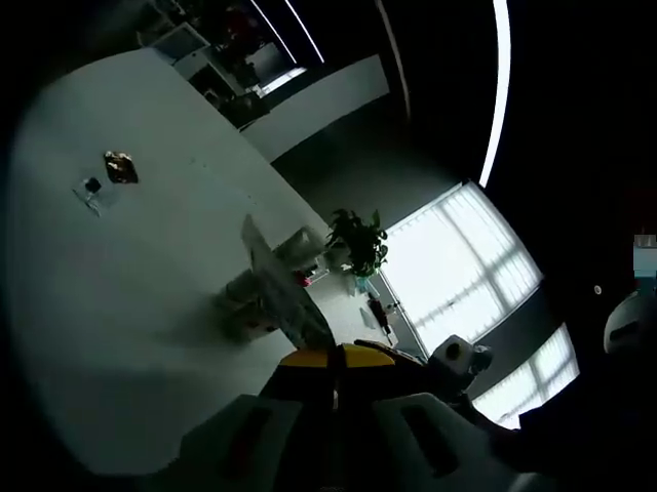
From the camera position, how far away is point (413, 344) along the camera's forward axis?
2127 mm

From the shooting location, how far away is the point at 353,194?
9.872ft

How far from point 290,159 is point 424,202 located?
7.786ft

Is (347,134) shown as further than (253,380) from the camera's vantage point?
Yes

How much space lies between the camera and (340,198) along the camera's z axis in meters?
3.061

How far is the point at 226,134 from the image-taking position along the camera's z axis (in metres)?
0.738

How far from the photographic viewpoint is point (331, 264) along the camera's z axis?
1.138m

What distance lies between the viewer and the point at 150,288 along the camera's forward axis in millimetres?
190

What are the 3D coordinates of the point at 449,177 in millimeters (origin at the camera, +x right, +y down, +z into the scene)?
(1634, -955, 2611)

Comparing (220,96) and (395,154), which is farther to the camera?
(395,154)

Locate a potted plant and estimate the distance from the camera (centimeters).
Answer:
[359,241], 111.0 centimeters

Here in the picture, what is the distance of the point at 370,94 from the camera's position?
2610mm

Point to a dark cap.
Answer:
[90,190]

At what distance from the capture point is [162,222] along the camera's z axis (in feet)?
0.852

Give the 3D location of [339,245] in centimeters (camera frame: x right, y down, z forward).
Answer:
(3.6, -0.3, 112.1)

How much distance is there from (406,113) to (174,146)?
11.375 feet

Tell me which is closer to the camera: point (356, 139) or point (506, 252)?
point (506, 252)

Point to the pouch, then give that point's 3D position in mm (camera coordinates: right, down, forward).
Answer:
(282, 292), at (-27, 26, 116)

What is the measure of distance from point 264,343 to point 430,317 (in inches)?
91.49

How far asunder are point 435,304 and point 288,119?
2987 millimetres
